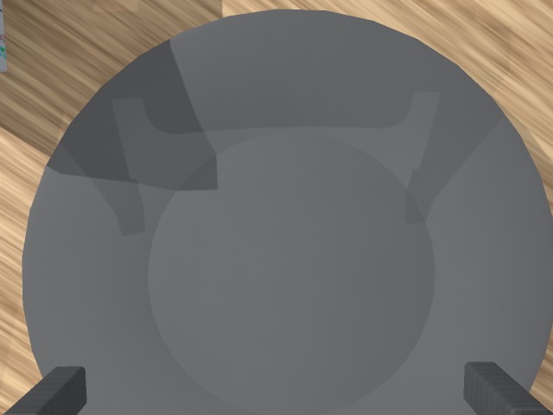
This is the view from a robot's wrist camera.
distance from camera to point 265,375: 0.19 metres.
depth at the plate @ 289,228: 0.19 metres.
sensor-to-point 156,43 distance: 0.19 metres.
